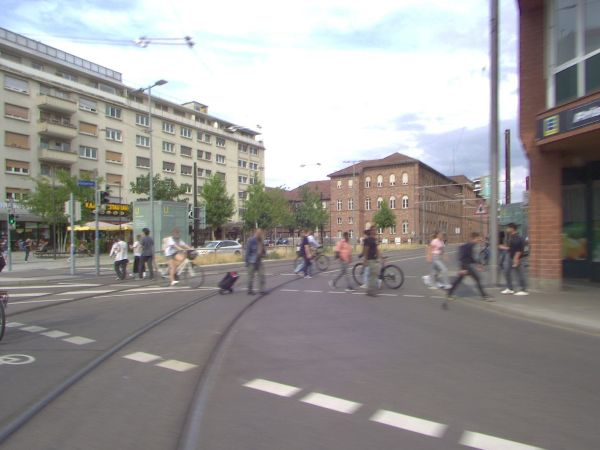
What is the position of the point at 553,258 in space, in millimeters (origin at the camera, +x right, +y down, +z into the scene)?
(6609, 849, 10418)

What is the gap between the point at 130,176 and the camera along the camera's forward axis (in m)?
52.8

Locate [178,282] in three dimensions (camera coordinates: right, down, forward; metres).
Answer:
(-3.77, 1.72, 12.30)

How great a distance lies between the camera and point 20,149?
41992mm

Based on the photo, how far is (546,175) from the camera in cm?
1057

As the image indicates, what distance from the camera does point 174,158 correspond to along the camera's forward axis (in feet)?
194

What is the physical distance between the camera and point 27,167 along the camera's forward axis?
42602 millimetres

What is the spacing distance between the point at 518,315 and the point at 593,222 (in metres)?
6.03

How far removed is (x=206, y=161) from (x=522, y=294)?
5943 centimetres

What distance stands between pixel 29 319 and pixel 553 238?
12.2 m

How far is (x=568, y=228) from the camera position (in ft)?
43.0

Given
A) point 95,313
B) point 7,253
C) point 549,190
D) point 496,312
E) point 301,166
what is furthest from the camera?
point 301,166

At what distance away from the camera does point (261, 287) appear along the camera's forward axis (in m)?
10.9

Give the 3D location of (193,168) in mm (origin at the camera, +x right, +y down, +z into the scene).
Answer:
(-16509, -8290, 62088)

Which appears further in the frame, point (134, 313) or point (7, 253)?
point (134, 313)

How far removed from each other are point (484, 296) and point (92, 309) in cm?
884

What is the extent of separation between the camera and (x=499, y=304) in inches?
358

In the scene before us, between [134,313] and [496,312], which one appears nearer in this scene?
[134,313]

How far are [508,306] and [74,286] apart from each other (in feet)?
41.1

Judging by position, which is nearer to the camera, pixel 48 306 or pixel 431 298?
pixel 48 306

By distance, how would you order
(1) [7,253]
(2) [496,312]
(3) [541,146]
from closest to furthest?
1. (1) [7,253]
2. (2) [496,312]
3. (3) [541,146]

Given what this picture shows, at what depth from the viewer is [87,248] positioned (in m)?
34.2

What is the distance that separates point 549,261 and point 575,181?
418 cm
